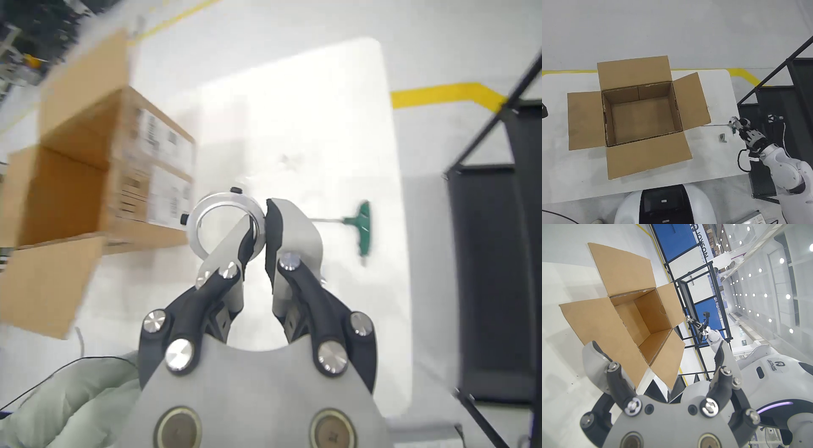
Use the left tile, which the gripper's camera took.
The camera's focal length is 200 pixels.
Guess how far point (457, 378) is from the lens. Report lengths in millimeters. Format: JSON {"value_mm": 605}
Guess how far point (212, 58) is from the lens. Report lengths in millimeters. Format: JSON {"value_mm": 1404}
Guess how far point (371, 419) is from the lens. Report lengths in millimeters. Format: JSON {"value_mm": 44}
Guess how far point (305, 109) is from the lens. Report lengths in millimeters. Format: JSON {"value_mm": 362}
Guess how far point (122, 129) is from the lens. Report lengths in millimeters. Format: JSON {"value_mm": 281}
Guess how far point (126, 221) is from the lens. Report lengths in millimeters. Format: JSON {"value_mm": 272}
